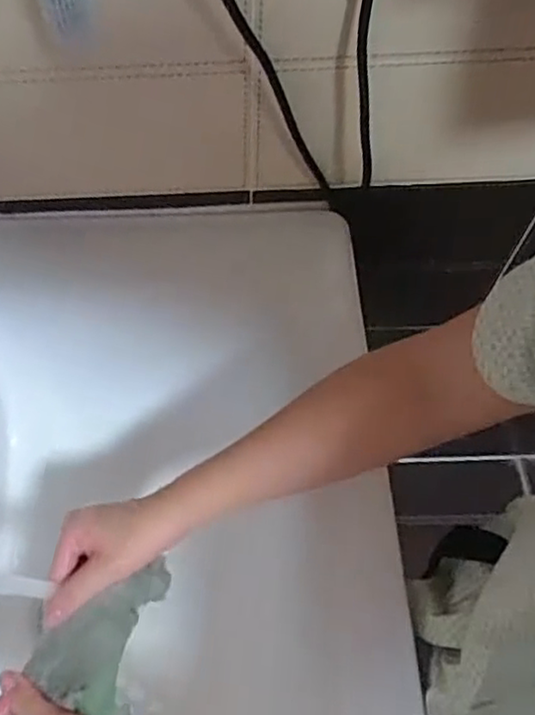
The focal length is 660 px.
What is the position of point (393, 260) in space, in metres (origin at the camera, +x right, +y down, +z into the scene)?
(0.141, -0.112, 0.754)

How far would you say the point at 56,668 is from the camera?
475 mm

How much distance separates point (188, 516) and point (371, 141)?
0.363 m

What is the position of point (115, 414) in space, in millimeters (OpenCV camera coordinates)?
(-171, 62, 734)

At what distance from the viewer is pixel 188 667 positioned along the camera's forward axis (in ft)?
1.927

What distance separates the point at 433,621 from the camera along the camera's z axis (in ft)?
1.631

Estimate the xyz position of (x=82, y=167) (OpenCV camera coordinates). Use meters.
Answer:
(-0.177, -0.181, 0.595)

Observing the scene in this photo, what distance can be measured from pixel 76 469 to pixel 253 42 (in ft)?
1.521

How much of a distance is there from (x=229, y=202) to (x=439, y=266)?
0.266m

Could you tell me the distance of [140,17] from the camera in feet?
1.500

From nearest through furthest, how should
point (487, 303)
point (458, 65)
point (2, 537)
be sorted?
1. point (487, 303)
2. point (458, 65)
3. point (2, 537)

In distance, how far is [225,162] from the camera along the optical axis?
1.988ft

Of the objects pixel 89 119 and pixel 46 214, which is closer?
pixel 89 119

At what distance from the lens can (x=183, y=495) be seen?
0.490 m

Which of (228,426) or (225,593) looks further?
(228,426)

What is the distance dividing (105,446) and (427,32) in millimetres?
512

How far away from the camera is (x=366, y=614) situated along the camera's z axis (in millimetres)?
597

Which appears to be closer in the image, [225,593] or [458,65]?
[458,65]

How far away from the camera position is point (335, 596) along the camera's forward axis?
60.3 cm

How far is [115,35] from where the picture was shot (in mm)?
468

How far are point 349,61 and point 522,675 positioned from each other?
1.389 feet

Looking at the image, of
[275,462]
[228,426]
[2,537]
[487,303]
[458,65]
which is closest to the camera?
[487,303]

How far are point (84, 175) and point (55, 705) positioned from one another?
1.412 feet
